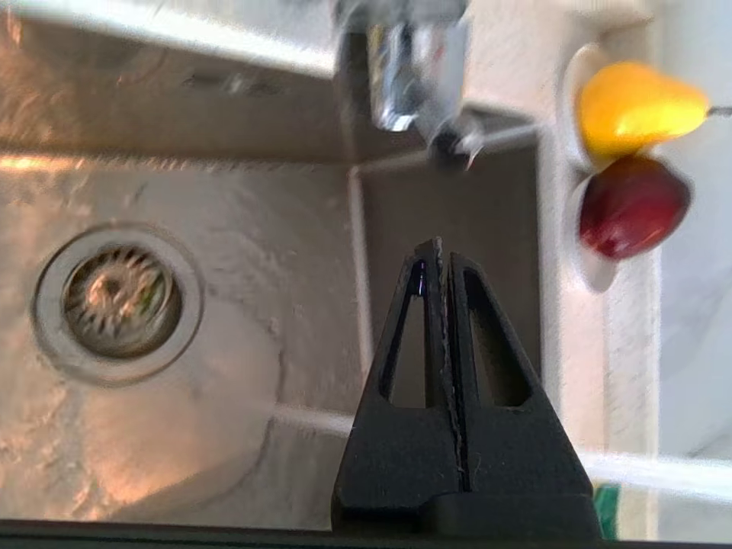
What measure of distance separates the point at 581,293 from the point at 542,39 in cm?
21.5

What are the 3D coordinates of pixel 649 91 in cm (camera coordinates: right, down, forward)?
(21.8, -14.1, 36.7)

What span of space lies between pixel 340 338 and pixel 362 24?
372mm

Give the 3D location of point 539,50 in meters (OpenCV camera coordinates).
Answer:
(0.138, -0.178, 0.386)

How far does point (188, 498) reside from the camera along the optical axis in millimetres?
395

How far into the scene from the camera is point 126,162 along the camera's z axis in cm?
37.2

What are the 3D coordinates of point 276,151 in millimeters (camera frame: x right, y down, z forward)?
(-73, -102, 413)

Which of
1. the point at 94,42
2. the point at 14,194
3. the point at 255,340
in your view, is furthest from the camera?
the point at 255,340

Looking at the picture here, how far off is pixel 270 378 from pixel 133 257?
0.502 ft

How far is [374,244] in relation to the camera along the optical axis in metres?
0.506

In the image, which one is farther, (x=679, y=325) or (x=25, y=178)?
(x=679, y=325)

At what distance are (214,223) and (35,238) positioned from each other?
12.3 cm

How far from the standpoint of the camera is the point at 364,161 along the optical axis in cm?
49.2

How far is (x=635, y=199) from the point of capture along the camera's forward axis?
0.368m

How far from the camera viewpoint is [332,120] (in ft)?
1.075

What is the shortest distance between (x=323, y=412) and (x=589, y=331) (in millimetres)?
268

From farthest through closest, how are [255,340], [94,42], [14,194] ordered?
[255,340], [14,194], [94,42]

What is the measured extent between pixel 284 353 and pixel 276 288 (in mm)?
60

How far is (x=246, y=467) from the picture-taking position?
43.2cm

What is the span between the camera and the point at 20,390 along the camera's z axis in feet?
1.059

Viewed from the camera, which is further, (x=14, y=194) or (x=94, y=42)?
(x=14, y=194)

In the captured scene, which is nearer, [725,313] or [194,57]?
[194,57]

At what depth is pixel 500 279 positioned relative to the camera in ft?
1.386
